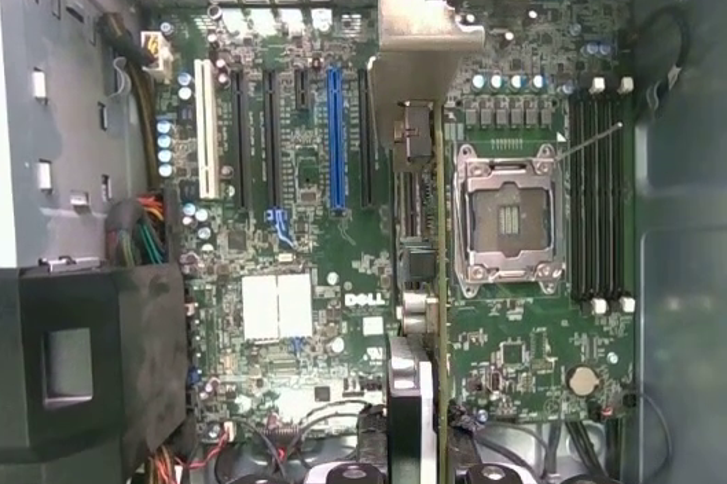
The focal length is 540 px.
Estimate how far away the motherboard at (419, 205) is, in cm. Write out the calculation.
Real span ≈ 30.4 cm
Edges: (179, 218), (630, 195)
Span in the image = √((630 − 179)² + (218 − 195)²) = 452 px
Depth = focal length × real span / span in the image = 540 × 30.4 / 452 = 36.3 cm
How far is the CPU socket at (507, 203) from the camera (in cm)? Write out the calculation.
Real span ≈ 8.4 cm
Edges: (507, 159), (509, 282)
Span in the image = √((509 − 507)² + (282 − 159)²) = 123 px
Depth = focal length × real span / span in the image = 540 × 8.4 / 123 = 36.9 cm
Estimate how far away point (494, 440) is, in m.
0.383
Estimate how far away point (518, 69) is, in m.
0.365
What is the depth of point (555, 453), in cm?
40.0
